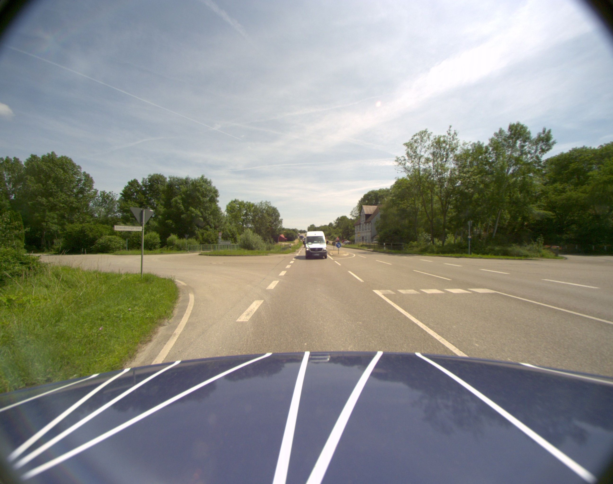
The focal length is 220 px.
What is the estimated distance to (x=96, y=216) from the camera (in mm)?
47201

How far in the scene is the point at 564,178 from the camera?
198 ft

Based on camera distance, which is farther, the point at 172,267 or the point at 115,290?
the point at 172,267

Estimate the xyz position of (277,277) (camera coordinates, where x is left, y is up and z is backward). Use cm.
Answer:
(146, -160, -1053)

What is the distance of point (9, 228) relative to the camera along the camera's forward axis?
1046 centimetres

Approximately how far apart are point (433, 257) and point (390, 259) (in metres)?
4.96

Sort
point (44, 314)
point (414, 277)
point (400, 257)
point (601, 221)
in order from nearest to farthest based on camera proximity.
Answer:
point (44, 314) < point (414, 277) < point (400, 257) < point (601, 221)

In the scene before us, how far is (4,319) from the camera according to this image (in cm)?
537

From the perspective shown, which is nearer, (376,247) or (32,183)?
(376,247)

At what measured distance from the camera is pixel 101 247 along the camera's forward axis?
1516 inches

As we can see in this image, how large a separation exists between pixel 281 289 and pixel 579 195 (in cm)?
4021

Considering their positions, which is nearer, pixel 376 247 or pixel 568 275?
pixel 568 275

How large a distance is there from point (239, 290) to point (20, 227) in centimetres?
1250

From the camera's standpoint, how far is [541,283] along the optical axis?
818 centimetres

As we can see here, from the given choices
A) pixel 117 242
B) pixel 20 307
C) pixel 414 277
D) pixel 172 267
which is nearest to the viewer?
pixel 20 307

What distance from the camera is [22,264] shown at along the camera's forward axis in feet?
29.1

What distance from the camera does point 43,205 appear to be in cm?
4628

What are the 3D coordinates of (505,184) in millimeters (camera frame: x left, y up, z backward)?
(-23094, 6983, -25097)

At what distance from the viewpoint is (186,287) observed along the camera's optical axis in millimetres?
8283

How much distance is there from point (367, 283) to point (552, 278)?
820cm

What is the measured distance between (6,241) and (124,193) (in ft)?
165

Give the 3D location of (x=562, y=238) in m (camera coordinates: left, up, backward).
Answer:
(-33.26, 0.81, -28.05)

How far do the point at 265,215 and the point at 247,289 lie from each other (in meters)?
48.8
